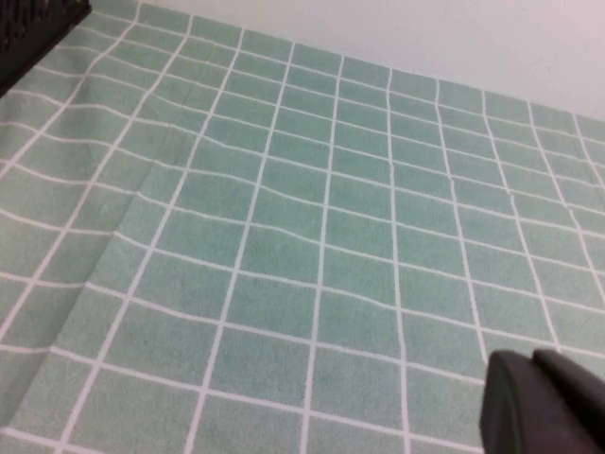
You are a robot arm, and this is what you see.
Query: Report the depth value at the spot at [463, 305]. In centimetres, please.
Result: 35.1 centimetres.
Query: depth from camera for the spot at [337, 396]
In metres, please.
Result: 0.280 metres.
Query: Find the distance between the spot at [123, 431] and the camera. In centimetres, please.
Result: 24.1 centimetres.
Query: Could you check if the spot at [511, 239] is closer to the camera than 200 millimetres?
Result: No.
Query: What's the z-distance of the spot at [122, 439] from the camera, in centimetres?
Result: 23.9 centimetres.
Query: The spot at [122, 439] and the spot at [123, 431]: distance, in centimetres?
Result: 0.3 centimetres.
